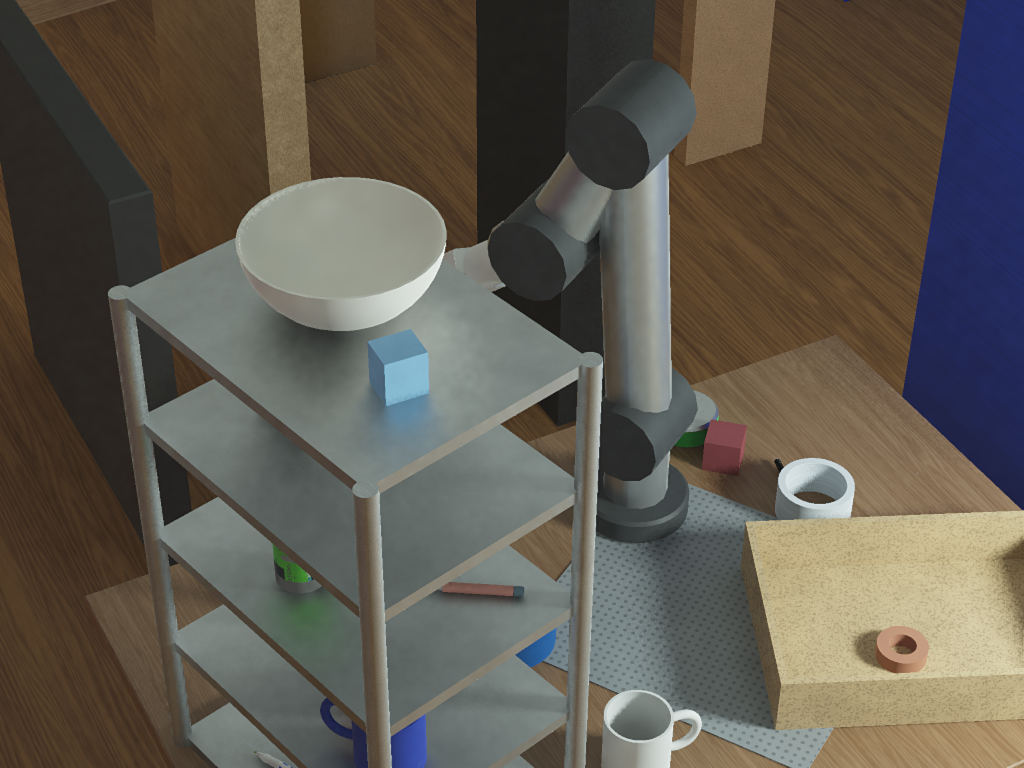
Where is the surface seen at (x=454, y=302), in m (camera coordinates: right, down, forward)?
(-0.053, -0.075, 1.914)

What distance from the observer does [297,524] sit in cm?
190.5

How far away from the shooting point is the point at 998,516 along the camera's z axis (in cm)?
249.4

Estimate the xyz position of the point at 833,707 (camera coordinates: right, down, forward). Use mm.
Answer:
(356, 359, 2313)

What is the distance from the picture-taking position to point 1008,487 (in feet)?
9.48

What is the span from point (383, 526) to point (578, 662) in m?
0.30

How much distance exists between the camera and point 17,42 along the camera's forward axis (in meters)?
3.48

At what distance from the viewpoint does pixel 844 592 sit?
249.5 cm

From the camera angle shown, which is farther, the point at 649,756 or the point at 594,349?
the point at 594,349

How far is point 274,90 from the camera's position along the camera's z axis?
3.62 meters

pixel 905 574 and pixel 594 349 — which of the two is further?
pixel 594 349

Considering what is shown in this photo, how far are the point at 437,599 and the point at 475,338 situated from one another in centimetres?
30.7

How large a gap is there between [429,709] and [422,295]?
386 mm

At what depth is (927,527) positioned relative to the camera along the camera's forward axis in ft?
8.19

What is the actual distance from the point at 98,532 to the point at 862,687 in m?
1.79

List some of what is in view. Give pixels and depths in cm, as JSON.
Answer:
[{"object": "block", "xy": [398, 367], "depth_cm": 177.9}]

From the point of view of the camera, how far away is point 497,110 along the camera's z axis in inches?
146.94

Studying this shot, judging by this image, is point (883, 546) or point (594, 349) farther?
point (594, 349)
